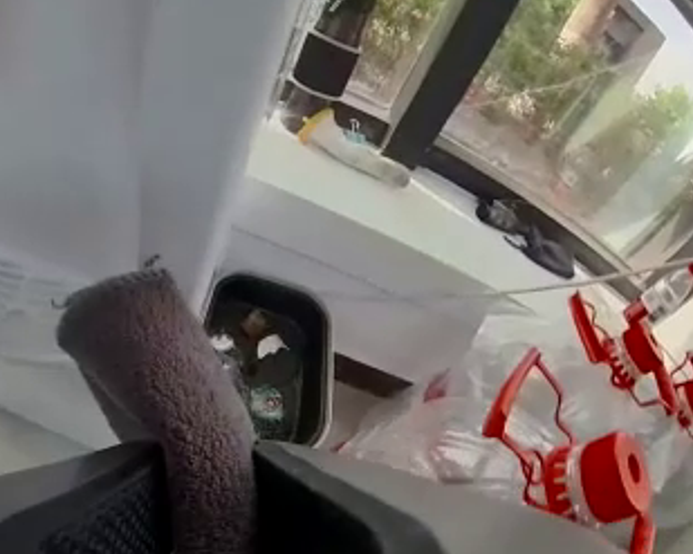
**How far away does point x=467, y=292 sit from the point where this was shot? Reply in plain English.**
It's about 57.1 centimetres away.

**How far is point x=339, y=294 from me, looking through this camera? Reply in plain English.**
58.6 centimetres from the camera.

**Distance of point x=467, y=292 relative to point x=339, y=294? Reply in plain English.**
That's roughly 20.6 centimetres.

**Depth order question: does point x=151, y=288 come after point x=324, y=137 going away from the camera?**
no

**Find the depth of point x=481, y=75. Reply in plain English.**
Roughly 65.0 centimetres.

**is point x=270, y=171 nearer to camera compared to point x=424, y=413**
no

